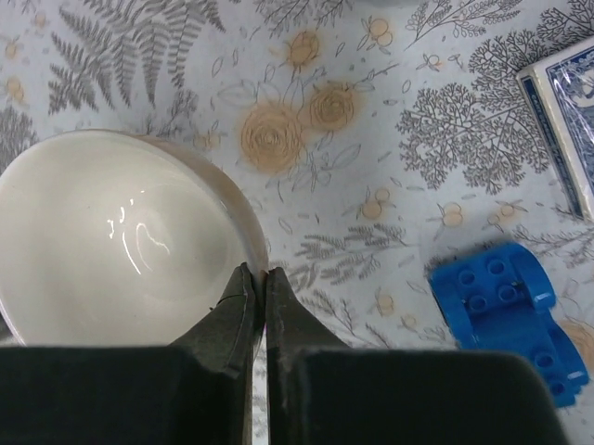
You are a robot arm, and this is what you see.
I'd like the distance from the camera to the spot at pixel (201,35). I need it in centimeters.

25.1 centimeters

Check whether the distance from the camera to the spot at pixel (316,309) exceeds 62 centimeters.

No

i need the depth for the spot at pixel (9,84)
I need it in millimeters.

274 millimeters

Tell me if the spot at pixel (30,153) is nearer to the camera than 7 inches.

Yes

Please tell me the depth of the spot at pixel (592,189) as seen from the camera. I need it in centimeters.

22.0 centimeters

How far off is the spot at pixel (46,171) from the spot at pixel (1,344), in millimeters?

241 millimeters

